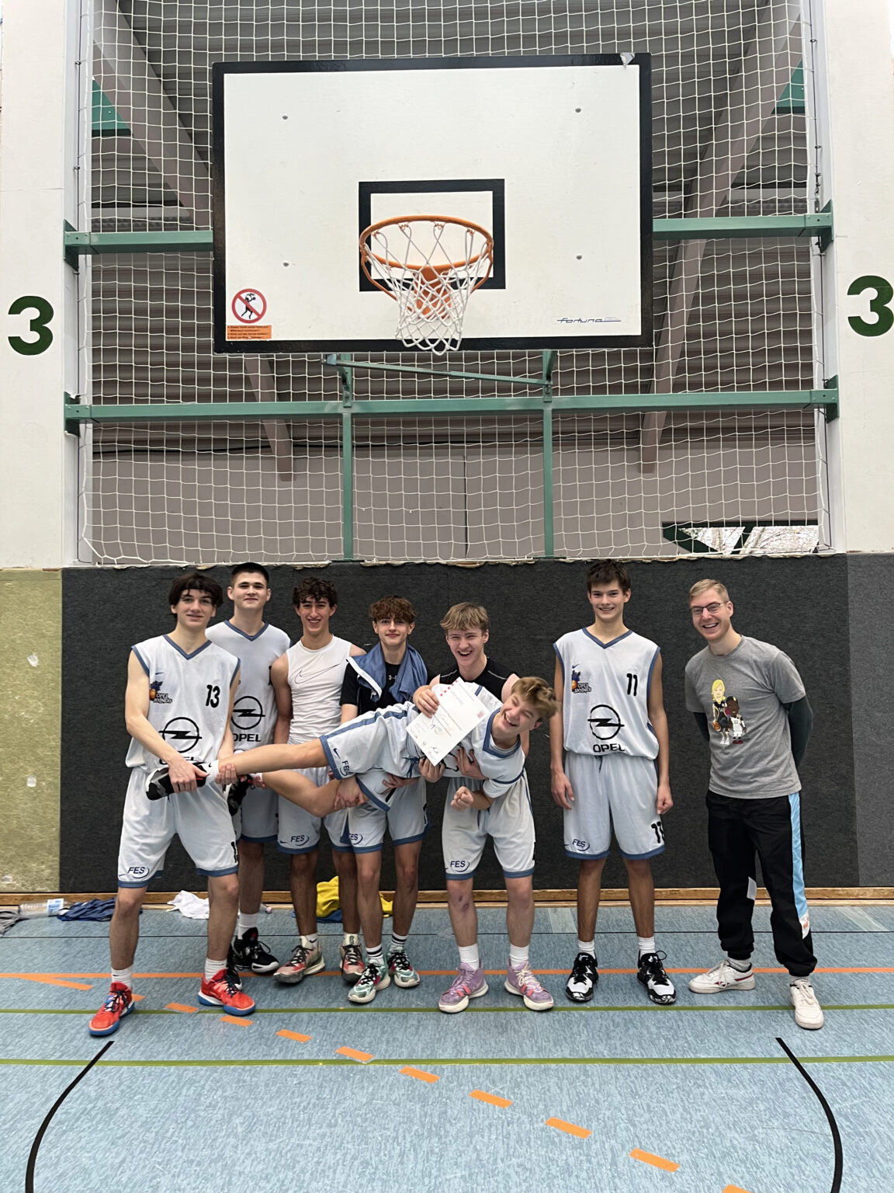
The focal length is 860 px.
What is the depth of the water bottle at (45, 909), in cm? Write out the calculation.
Edges: (17, 911), (68, 906)
True span ≈ 28.4 cm
Span in pixels = √((68 - 17)² + (911 - 906)²) = 51 px
Distance = focal length × true span / span in pixels = 860 × 28.4 / 51 = 478.9 cm
